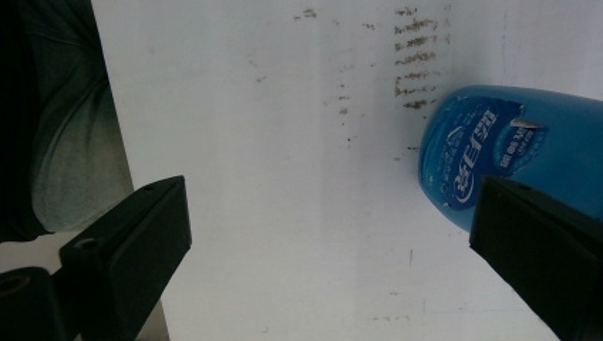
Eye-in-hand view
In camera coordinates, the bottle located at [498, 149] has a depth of 15.4 cm.
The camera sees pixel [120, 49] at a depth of 23.6 cm.
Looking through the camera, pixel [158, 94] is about 24.4 cm away.
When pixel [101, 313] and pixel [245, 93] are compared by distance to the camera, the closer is pixel [101, 313].
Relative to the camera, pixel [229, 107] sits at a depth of 24.4 cm.
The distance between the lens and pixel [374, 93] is 23.3 cm.
